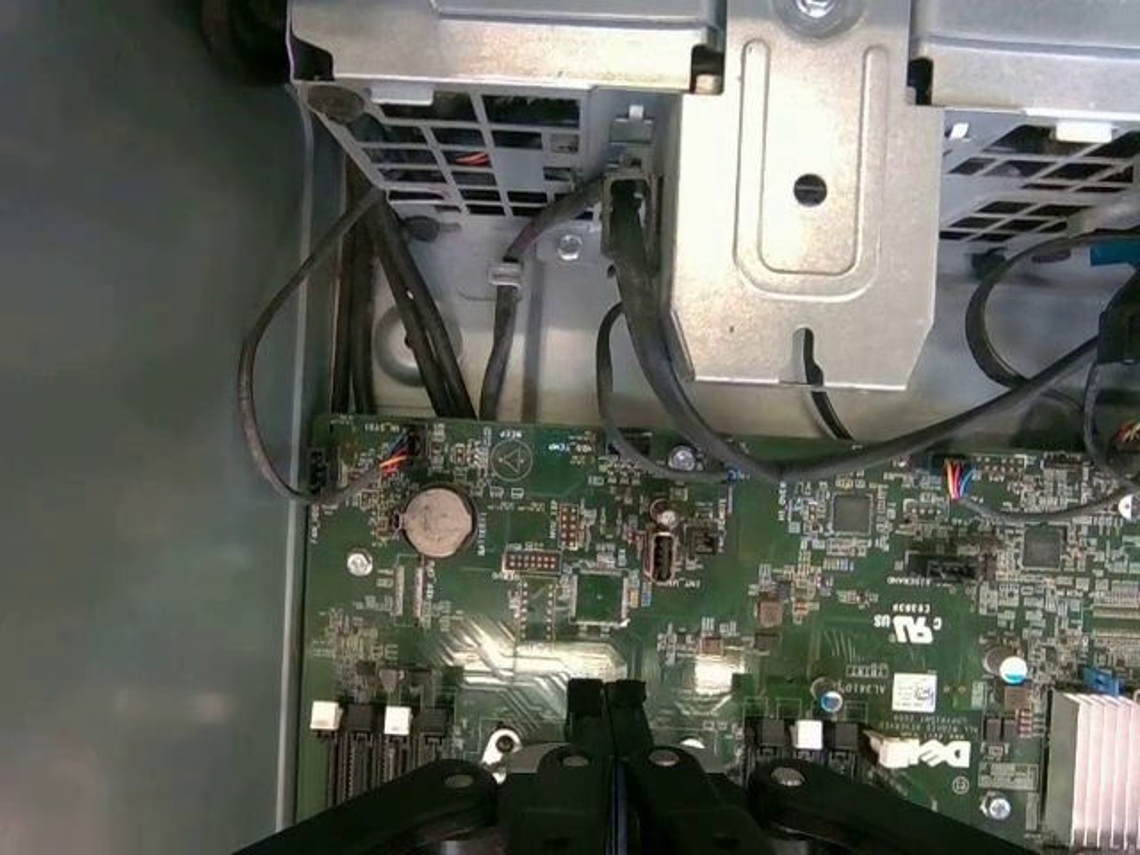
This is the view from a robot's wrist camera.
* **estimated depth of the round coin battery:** 205 millimetres
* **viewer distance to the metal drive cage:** 128 millimetres
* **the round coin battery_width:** 22 millimetres
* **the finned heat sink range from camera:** 201 millimetres
